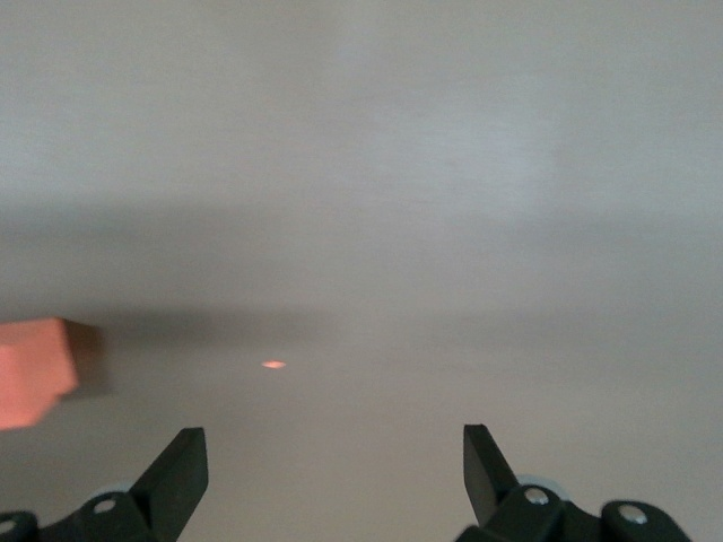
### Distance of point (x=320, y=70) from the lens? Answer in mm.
Around 340 mm.

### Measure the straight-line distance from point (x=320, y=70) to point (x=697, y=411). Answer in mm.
Around 501 mm, point to point.

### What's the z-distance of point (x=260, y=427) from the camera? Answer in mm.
Close to 389 mm.

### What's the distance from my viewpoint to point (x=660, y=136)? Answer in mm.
That's 388 mm.

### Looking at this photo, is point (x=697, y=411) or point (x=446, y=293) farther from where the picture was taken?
I think point (x=697, y=411).

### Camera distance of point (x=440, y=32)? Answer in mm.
Looks like 346 mm.

